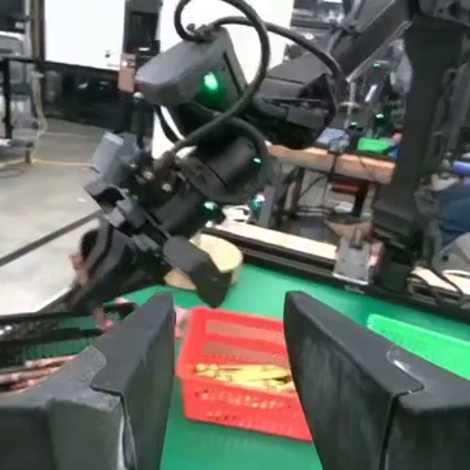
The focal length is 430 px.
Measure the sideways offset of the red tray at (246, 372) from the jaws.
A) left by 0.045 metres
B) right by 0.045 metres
B) right by 0.045 metres
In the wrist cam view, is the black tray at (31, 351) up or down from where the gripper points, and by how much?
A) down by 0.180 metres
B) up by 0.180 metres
A) down by 0.180 metres
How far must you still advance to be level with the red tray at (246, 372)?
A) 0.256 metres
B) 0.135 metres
A) 0.256 metres
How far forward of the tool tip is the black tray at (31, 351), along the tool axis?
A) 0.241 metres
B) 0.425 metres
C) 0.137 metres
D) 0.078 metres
A) 0.241 metres
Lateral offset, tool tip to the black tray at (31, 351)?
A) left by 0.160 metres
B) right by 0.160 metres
A) left by 0.160 metres
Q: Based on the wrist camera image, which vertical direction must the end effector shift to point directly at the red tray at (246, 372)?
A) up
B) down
B) down
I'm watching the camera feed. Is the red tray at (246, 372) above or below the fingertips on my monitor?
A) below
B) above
A) below
